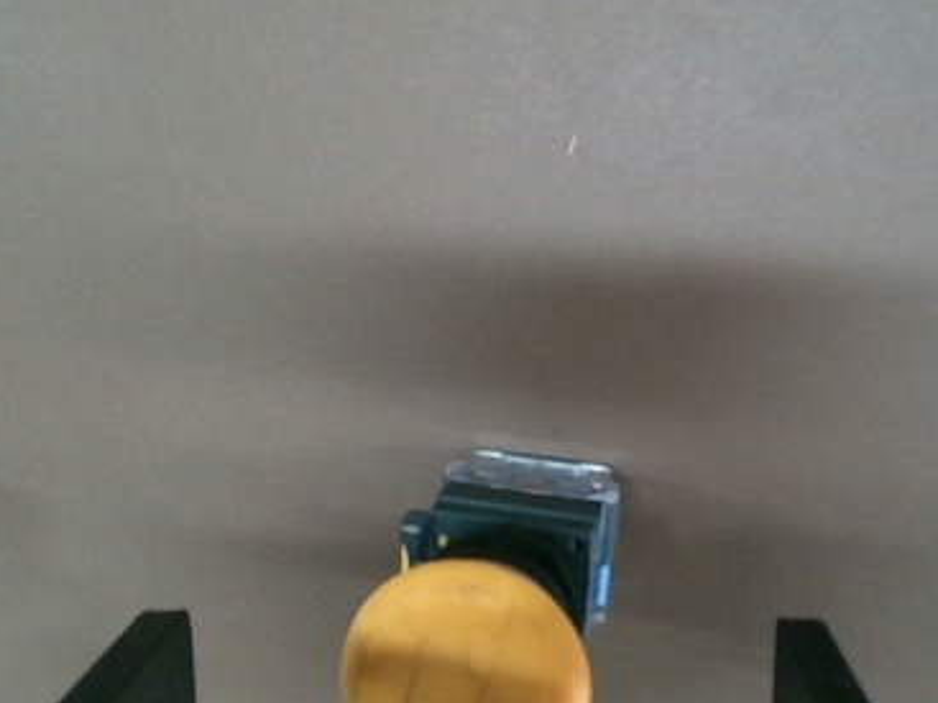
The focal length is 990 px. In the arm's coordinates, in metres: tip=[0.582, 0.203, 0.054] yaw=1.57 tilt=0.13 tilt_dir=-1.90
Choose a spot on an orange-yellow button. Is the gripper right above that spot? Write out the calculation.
Orange-yellow button: pixel (463, 681)
Spot straight below the gripper: (493, 642)
Error right in the image ≈ -0.001 m
Error up in the image ≈ 0.002 m
Image right, in the arm's axes = (cos(yaw), sin(yaw)) = (cos(1.57), sin(1.57)) = (0.001, 1.000)
Image up, in the arm's axes = (-sin(yaw), cos(yaw)) = (-1.000, 0.001)
Move = error right · image right + error up · image up = -0.001 · (0.001, 1.000) + 0.002 · (-1.000, 0.001) = (-0.002, -0.001) m
Goal = tip + move = (0.582, 0.203) + (-0.002, -0.001) = (0.580, 0.202) m
Distance to move = √((-0.002)² + (-0.001)²) = 0.002 m
Lined up (within 0.02 m)? 0.002 < 0.02, so yes
